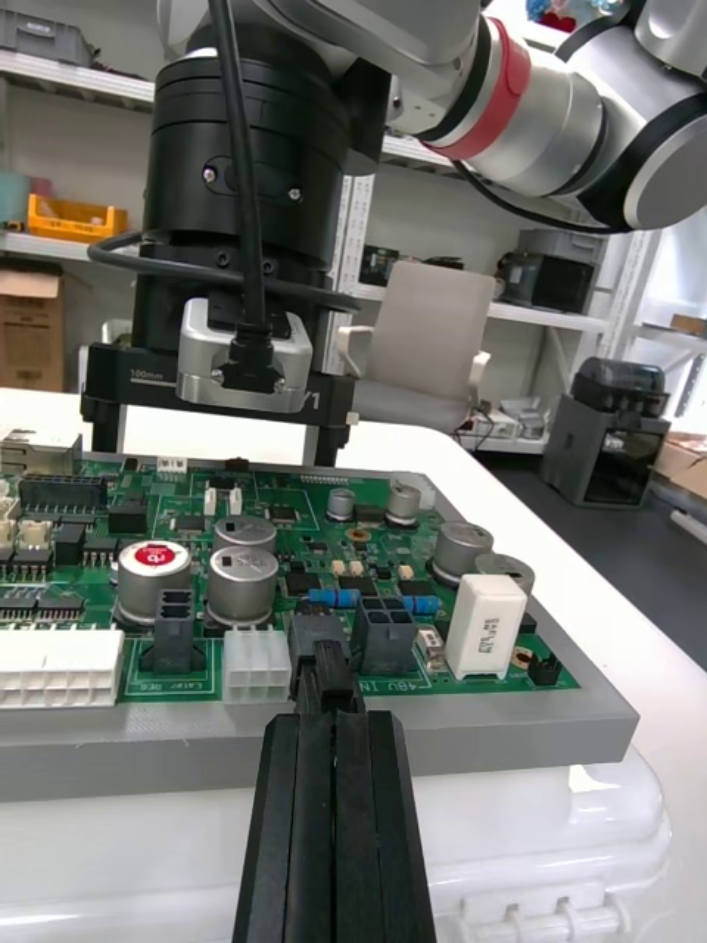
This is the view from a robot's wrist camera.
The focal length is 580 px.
Prompt: In the real world, how wide is the white block, in centimeters?
Response: 1.6 cm

Prompt: Before I go further, how long is the white block, in centimeters?
Response: 2.6 cm

